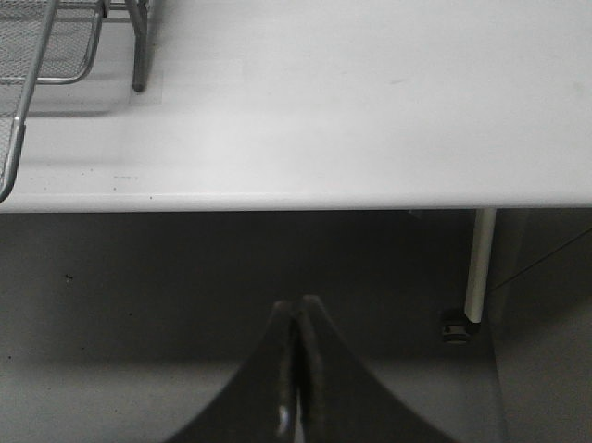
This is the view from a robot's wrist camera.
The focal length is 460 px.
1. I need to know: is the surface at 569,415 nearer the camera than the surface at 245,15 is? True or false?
False.
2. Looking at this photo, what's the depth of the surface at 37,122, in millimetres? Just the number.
409
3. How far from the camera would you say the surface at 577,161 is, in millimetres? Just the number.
401
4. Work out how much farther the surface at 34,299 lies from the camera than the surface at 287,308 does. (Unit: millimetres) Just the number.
999
